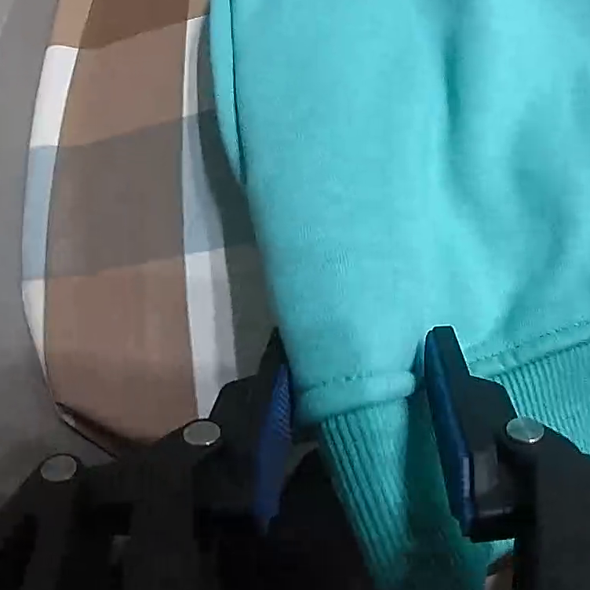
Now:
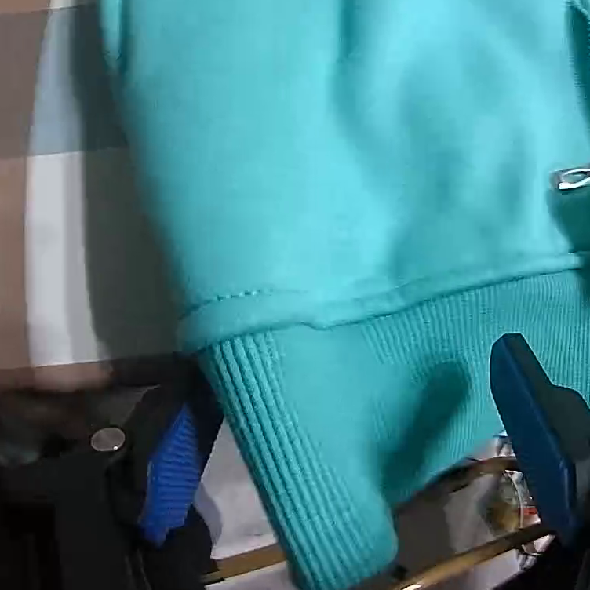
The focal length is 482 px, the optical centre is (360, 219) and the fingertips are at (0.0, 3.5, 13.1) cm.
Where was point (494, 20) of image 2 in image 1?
out of view
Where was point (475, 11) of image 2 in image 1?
[577, 43]
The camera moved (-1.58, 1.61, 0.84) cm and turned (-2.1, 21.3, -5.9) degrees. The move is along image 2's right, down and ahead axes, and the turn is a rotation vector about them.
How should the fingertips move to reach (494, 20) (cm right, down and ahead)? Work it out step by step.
Match in image 1: out of view, so can't triangulate
Estimated depth: about 16.1 cm
Right of the camera: about 4.9 cm
Down from the camera: about -7.3 cm
From the fingertips = (right, down, depth) - fingertips = (4.9, -7.3, 16.1) - (0.0, 3.5, 13.1) = (4.9, -10.8, 3.0) cm
Is that point where the fingertips would close? no
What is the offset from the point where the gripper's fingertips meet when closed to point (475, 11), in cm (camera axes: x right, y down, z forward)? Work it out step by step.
Match in image 1: (577, 43)
Lens distortion: too large to triangulate
Estimated depth: about 15.9 cm
Right of the camera: about 4.1 cm
Down from the camera: about -7.5 cm
From the fingertips = (right, down, depth) - fingertips = (4.1, -7.5, 15.9) - (0.0, 3.5, 13.1) = (4.1, -11.0, 2.8) cm
Is that point where the fingertips would close? no
